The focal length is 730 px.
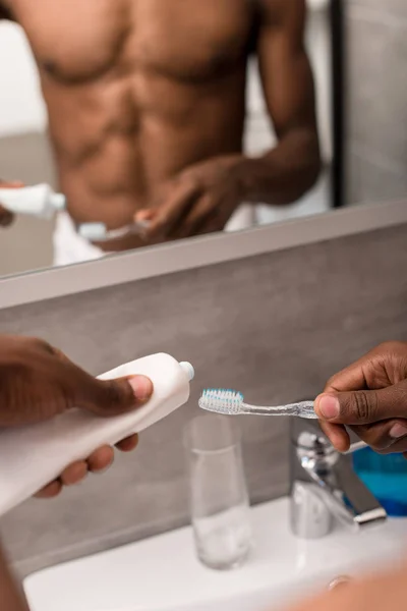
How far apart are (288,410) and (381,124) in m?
0.36

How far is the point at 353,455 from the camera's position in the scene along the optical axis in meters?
0.82

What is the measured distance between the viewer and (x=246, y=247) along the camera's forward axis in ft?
2.49

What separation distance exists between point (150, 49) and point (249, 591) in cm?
53

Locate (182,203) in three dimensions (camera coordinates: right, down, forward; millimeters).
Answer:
(-21, -101, 729)

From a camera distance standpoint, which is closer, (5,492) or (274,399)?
(5,492)

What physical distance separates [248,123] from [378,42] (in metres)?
0.17

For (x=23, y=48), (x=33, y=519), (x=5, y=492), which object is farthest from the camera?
(x=33, y=519)

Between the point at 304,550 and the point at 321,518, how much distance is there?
0.12 feet

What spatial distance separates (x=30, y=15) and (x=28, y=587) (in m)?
0.57

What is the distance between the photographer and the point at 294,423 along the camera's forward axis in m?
0.78

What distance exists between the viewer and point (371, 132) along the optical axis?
79cm

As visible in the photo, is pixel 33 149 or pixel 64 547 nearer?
pixel 33 149

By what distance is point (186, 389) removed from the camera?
57 centimetres

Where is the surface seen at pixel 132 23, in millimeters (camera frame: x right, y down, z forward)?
(-64, -254, 664)

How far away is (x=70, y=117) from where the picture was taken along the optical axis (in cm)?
67

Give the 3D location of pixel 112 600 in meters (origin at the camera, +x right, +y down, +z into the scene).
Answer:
(-0.09, 0.30, 0.74)

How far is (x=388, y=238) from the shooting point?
821mm

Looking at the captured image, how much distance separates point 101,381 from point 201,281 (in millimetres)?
232

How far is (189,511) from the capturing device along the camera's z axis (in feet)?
2.76

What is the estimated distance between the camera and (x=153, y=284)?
2.43 feet

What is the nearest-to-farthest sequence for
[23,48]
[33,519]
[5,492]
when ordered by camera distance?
1. [5,492]
2. [23,48]
3. [33,519]

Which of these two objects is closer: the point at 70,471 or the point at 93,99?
the point at 70,471
